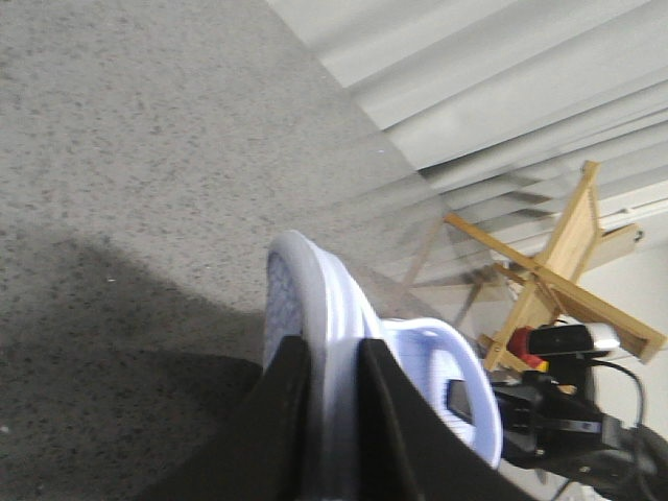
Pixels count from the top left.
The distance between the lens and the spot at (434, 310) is 0.73 m.
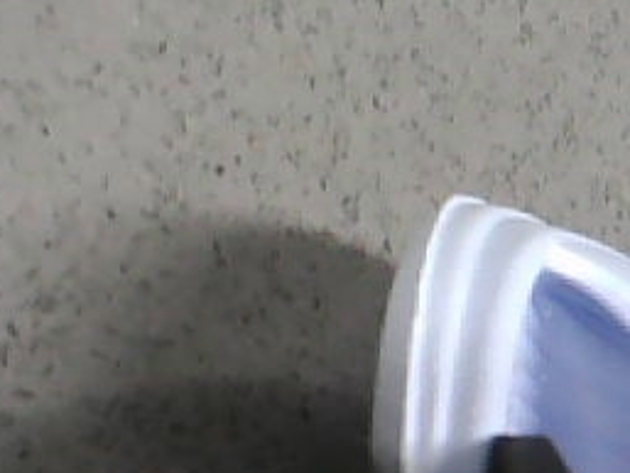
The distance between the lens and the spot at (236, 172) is 0.22 m.
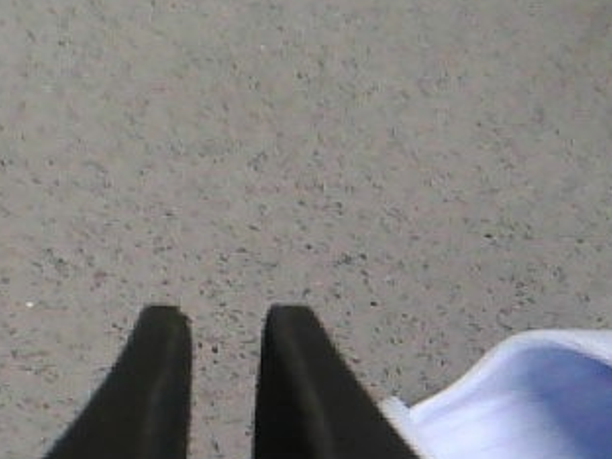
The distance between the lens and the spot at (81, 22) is 0.47 m.
